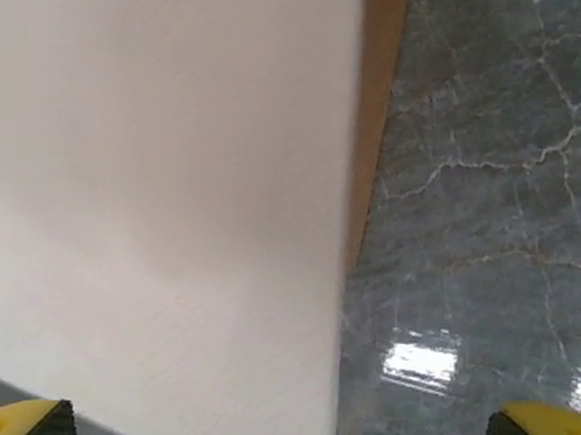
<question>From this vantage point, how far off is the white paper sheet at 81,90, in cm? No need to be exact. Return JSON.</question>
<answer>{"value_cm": 10}</answer>
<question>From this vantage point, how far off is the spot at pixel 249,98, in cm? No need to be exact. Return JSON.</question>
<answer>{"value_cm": 9}</answer>
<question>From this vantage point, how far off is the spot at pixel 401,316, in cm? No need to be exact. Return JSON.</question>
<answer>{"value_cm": 16}</answer>
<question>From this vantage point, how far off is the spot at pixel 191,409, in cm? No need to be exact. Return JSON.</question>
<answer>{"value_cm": 11}</answer>
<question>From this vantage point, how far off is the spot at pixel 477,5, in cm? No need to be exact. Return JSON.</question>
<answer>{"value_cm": 13}</answer>
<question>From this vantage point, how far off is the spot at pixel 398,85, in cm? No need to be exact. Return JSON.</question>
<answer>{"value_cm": 14}</answer>
